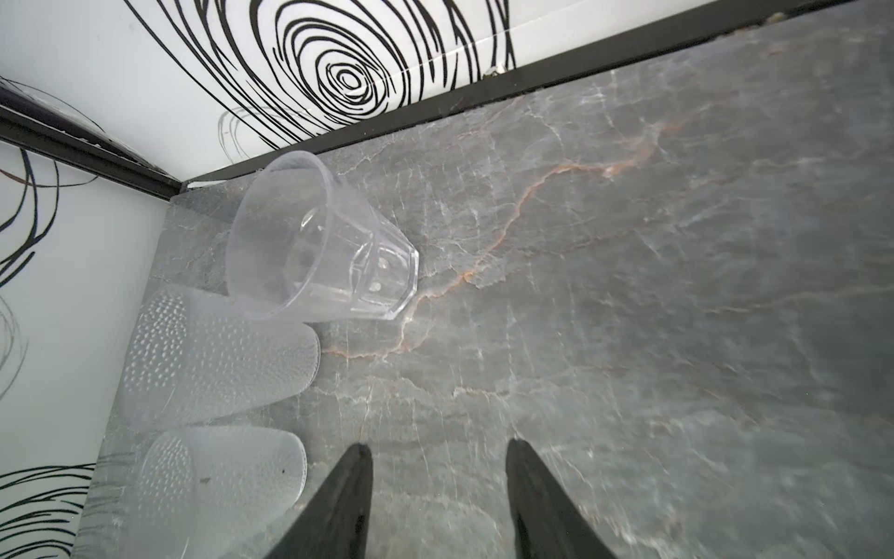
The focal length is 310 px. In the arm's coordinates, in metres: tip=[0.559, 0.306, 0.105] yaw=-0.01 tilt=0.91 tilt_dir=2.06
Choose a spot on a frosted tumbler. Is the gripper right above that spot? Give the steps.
Frosted tumbler: pixel (212, 364)
Spot straight below the gripper: (520, 423)
Gap right in the picture ≈ -0.146 m
Gap up in the picture ≈ 0.030 m
Picture right, in the arm's axes = (cos(yaw), sin(yaw)) = (cos(-0.01), sin(-0.01)) = (1.000, -0.010)
Picture up, in the arm's axes = (-sin(yaw), cos(yaw)) = (0.010, 1.000)
Move = gap right × picture right + gap up × picture up = -0.146 × (1.000, -0.010) + 0.030 × (0.010, 1.000) = (-0.146, 0.031) m
Goal = tip + move = (0.559, 0.306) + (-0.146, 0.031) = (0.413, 0.337) m
Distance to move = √((-0.146)² + 0.031²) = 0.149 m
Lined up (within 0.02 m)? 0.149 ≥ 0.02, so no
